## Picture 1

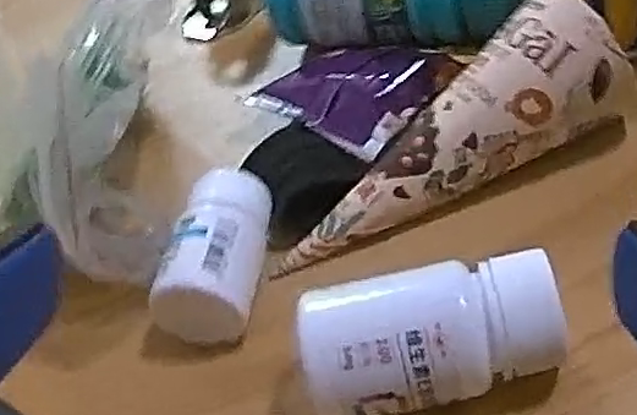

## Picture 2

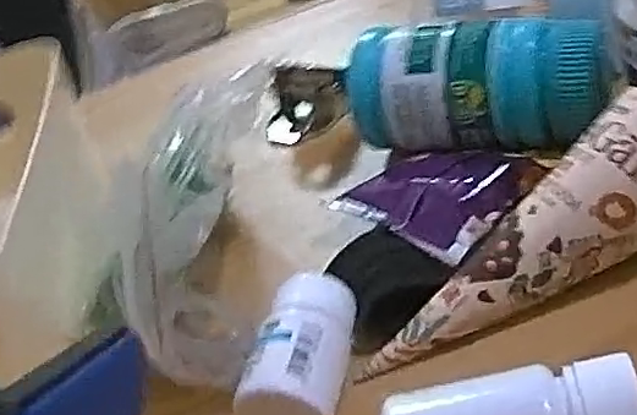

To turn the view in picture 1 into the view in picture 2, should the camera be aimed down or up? Up.
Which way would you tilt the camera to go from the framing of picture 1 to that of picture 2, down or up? Up.
